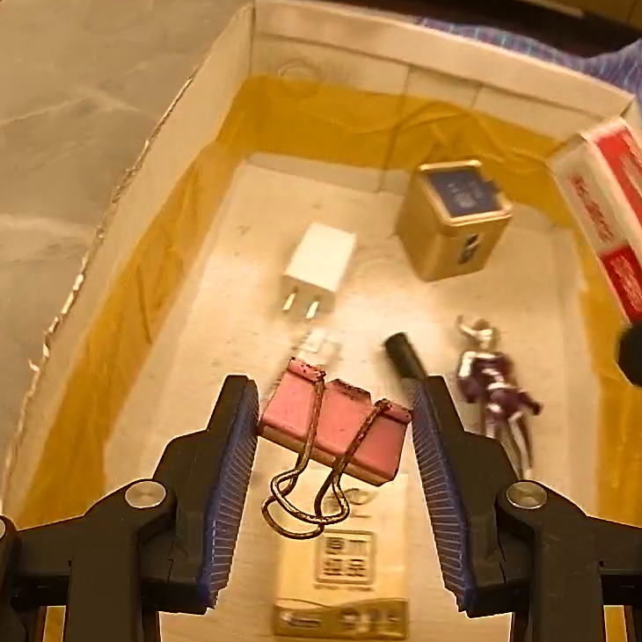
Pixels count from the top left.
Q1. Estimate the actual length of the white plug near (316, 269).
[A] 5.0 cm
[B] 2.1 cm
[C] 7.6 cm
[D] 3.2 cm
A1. [A] 5.0 cm

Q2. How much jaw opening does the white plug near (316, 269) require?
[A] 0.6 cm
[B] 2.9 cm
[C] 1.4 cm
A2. [B] 2.9 cm

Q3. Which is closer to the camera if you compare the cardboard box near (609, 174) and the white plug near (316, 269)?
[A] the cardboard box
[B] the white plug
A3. [A] the cardboard box

